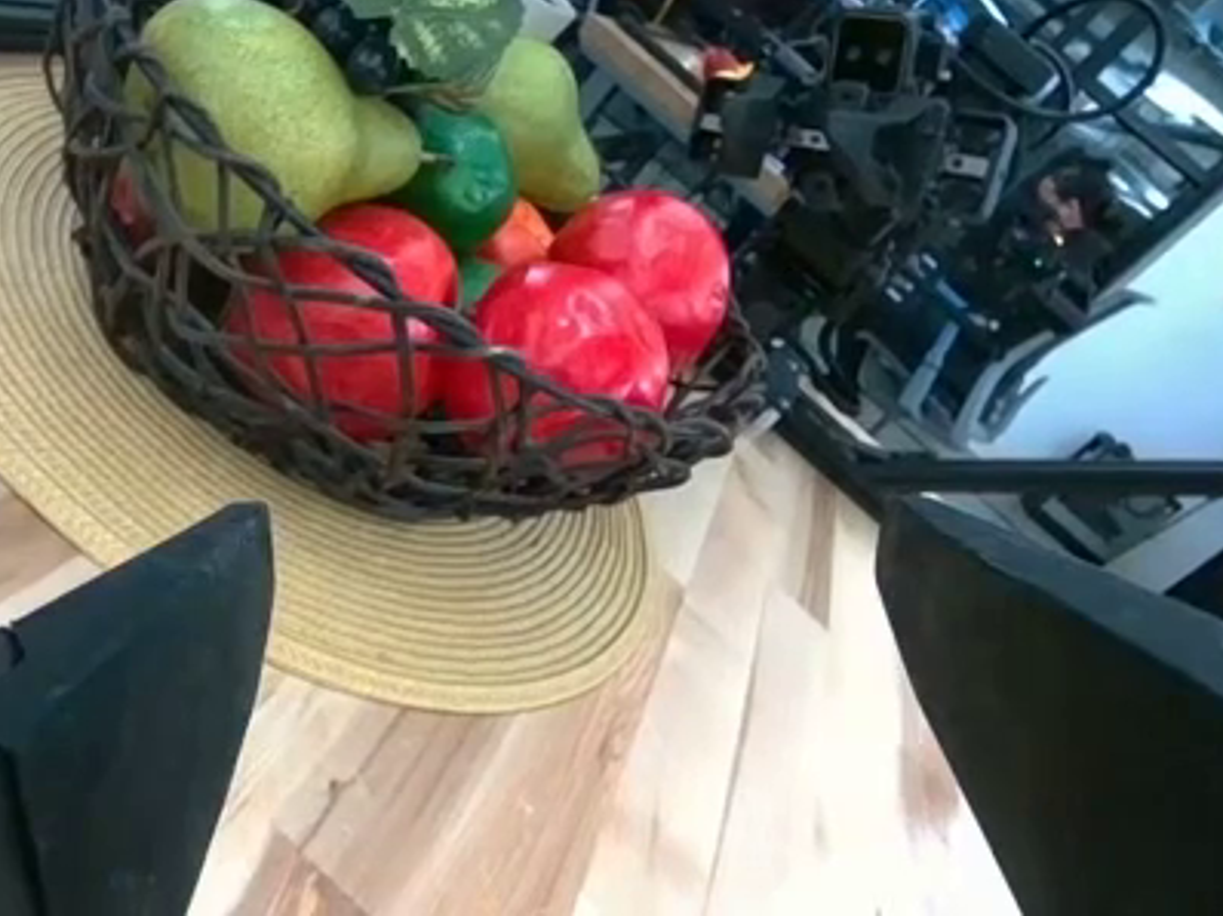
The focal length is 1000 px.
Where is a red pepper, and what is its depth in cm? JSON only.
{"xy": [357, 379], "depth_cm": 30.1}
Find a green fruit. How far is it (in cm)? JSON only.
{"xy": [526, 99], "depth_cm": 46.0}
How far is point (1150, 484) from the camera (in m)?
0.692
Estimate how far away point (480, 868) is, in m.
0.289
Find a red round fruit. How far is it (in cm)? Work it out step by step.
Position in the image: (643, 238)
Edge pixels: (591, 204), (723, 319)
Apparent span = √((723 - 591)² + (319 - 204)²) = 175 px
True span ≈ 7.4 cm
Distance from the camera = focal length · true span / apparent span = 1000 · 7.4 / 175 = 42.3 cm
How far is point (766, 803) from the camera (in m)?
0.400
